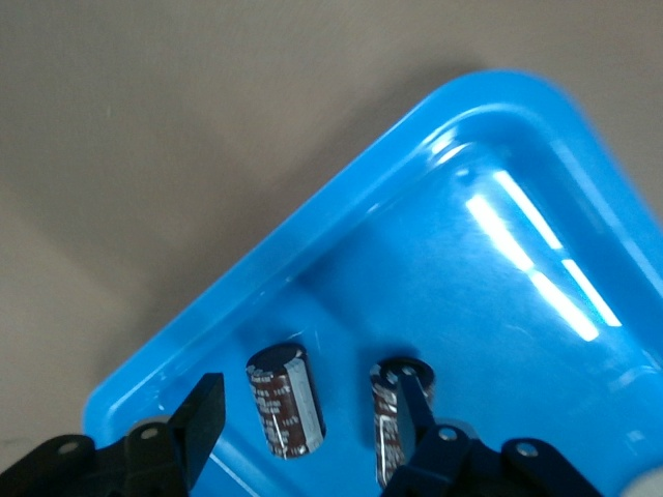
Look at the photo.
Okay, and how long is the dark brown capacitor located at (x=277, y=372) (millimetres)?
roughly 54 mm
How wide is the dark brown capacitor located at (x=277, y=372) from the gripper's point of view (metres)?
roughly 0.028 m
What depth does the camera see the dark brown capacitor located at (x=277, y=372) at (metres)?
roughly 0.185 m
